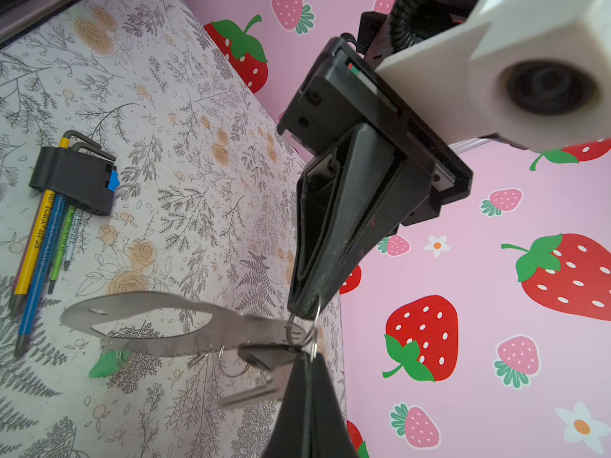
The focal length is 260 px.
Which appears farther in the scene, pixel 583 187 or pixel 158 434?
pixel 583 187

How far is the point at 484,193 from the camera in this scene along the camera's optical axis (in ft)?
2.286

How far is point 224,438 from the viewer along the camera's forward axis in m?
0.318

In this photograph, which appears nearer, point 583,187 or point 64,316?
point 64,316

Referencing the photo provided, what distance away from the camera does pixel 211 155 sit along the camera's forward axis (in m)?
0.435

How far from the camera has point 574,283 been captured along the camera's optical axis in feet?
1.689

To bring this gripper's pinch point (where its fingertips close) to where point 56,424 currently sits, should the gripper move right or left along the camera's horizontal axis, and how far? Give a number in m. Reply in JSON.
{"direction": "left", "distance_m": 0.192}

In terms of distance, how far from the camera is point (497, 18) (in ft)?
0.213

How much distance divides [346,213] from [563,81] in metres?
0.073

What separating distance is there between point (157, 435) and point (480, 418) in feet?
1.835

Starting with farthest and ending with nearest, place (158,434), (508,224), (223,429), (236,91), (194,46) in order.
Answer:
(508,224)
(236,91)
(194,46)
(223,429)
(158,434)

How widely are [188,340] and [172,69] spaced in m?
0.387

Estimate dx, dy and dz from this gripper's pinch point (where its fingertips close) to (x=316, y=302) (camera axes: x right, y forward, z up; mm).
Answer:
(4, 14, 19)

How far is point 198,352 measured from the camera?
31.4cm

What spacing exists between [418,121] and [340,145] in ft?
0.135

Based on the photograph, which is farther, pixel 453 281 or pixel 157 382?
pixel 453 281

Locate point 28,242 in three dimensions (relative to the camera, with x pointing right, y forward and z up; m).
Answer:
(-0.219, 0.207, -0.010)

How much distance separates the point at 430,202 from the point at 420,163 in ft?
0.131

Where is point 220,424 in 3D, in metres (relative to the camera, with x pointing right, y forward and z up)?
(-0.103, 0.319, -0.222)

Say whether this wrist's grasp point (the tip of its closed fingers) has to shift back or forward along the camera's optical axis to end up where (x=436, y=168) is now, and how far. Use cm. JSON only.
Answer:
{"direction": "forward", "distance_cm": 3.9}

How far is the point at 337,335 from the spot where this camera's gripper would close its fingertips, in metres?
0.596

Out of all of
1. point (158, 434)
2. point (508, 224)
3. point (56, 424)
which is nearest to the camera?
point (56, 424)

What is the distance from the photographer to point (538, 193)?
62.5cm

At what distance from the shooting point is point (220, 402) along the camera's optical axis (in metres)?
0.311

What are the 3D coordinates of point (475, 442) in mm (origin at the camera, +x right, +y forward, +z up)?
(320, 485, -376)

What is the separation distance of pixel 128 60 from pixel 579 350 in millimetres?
866

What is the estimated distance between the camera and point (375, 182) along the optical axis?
0.112 metres
